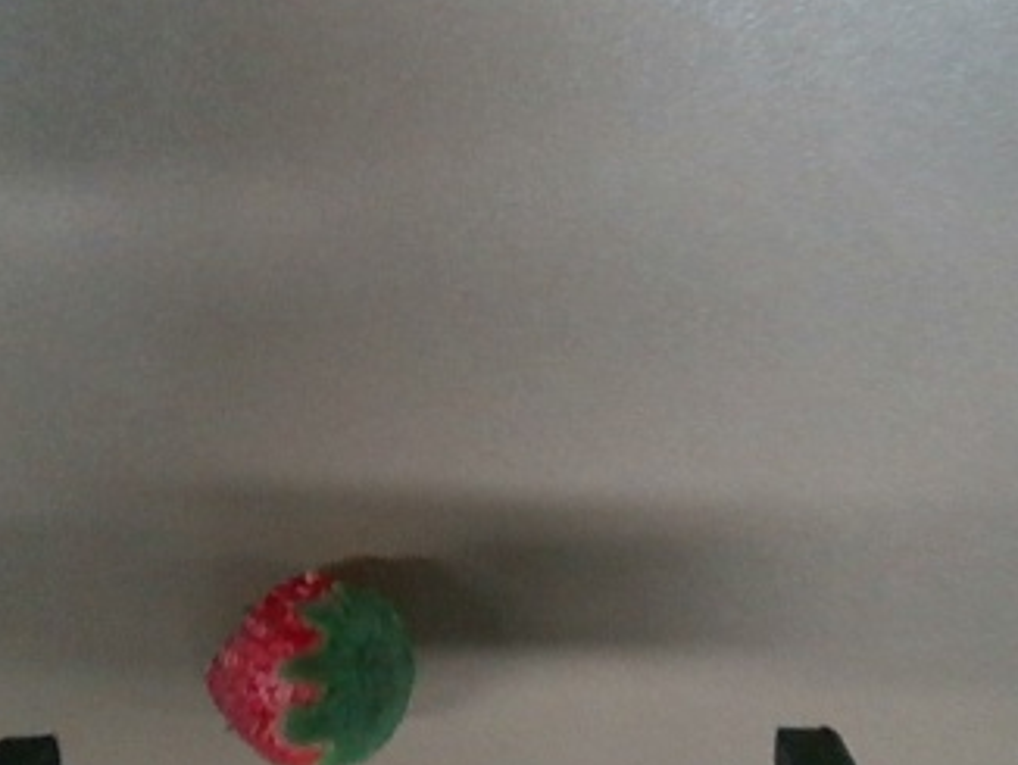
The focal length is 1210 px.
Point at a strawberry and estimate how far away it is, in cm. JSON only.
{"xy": [313, 666], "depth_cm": 19.1}
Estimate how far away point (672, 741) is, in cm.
21.6
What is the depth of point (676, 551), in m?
0.206
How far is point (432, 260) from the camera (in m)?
0.192
